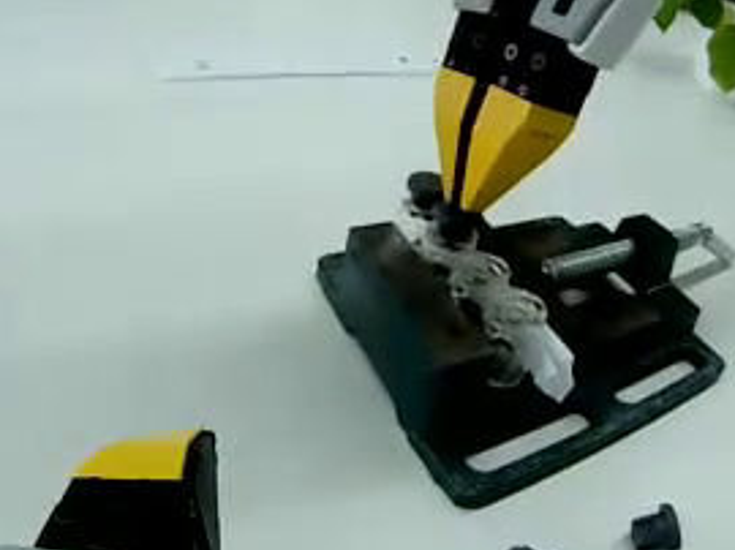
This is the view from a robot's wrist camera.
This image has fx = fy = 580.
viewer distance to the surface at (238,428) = 0.203 m
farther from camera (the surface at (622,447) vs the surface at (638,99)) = the surface at (638,99)
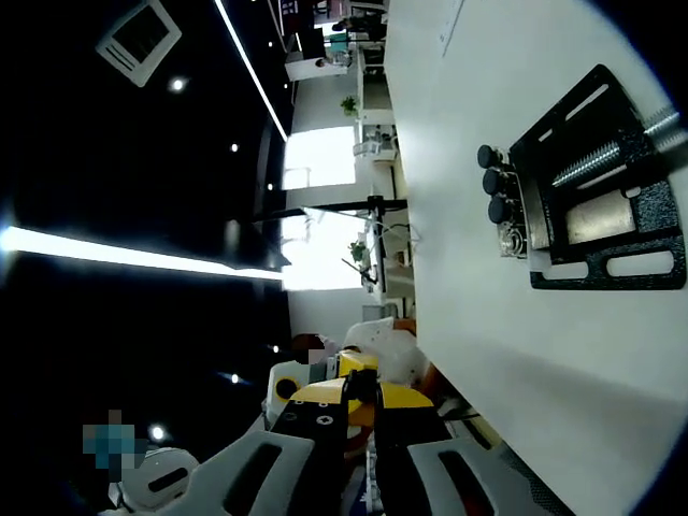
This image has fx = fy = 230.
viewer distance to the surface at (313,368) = 0.229 m
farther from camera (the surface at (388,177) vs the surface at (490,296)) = the surface at (388,177)
